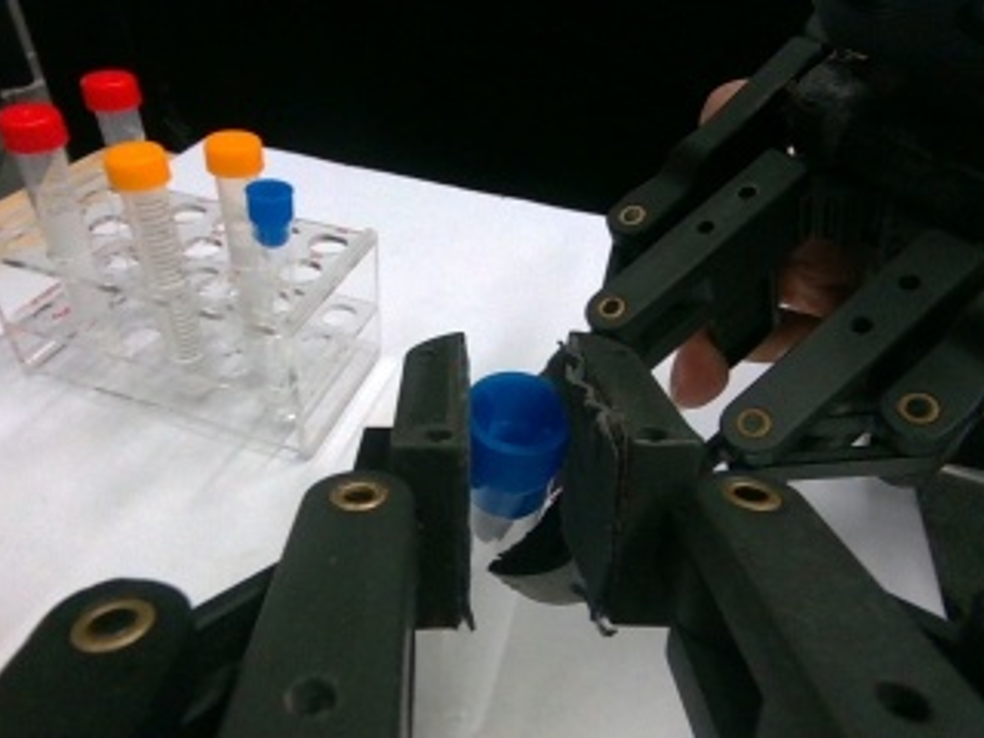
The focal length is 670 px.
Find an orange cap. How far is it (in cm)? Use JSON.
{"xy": [136, 164], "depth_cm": 23.3}
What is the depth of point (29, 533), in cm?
25.4
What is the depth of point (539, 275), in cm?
41.2
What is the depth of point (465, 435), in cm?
7.7
